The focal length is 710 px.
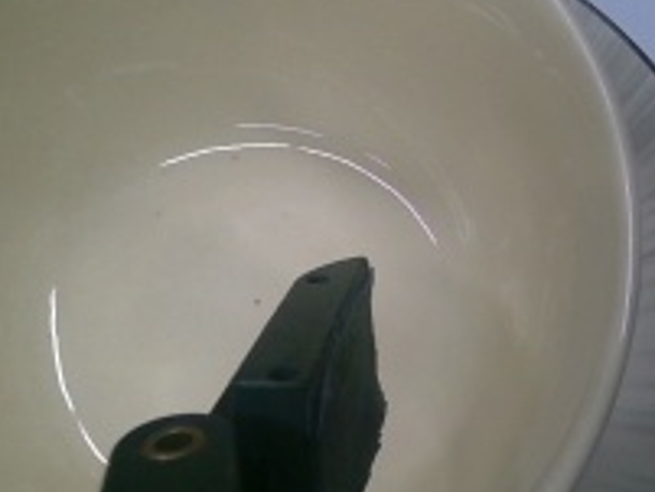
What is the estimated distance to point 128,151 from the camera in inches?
6.82

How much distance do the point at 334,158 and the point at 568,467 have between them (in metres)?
0.10

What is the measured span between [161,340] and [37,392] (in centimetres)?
2.8

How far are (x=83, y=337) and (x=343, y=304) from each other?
105 millimetres

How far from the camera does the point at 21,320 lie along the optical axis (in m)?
0.17

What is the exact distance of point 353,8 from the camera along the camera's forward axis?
0.15 m

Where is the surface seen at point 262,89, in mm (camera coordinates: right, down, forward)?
(-14, -35, 167)

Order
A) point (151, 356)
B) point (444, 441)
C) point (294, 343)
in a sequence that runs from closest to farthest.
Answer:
point (294, 343) → point (444, 441) → point (151, 356)

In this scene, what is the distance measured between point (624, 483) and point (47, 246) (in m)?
0.13

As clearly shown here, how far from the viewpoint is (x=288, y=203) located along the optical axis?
0.17 meters

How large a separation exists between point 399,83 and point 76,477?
10.8cm

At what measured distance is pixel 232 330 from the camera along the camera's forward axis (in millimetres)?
159

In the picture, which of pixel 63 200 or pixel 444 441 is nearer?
pixel 444 441

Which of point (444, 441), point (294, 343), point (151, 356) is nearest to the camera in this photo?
point (294, 343)

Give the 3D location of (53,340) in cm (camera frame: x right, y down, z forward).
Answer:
(-5.9, 2.1, 17.2)

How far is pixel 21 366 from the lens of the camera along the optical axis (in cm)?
16.7

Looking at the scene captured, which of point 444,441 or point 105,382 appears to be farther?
point 105,382

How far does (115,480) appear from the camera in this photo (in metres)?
0.06

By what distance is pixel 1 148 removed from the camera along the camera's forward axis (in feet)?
0.52

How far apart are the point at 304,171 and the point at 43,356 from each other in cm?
7.0

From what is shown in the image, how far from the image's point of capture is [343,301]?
0.08m

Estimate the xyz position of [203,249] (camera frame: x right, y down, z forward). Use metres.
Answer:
(-0.027, 0.001, 0.169)

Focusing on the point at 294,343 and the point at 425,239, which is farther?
the point at 425,239
